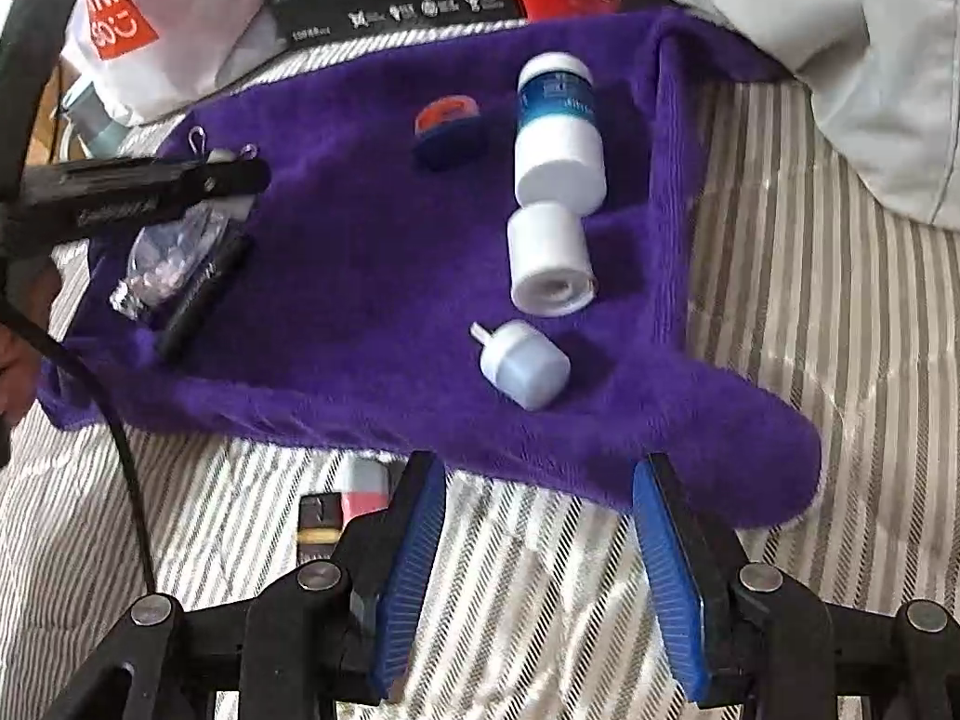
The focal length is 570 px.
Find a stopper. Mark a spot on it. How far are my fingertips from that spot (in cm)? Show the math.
Where the fingertips would meet: pixel (544, 478), depth ≈ 12.9 cm
Stopper: pixel (524, 364), depth ≈ 18.0 cm
Forward = object depth − fingertip depth = 18.0 − 12.9 = 5.1 cm
Right of the fingertips ≈ -0.6 cm
Down from the fingertips ≈ -2.3 cm
Distance = √(forward² + right² + down²) = √(5.1² + (-0.6)² + (-2.3)²) = 5.6 cm
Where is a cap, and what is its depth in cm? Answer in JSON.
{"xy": [548, 255], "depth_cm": 19.2}
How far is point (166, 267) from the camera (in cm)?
27.0
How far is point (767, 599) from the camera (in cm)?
7.2
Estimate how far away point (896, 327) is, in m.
0.178
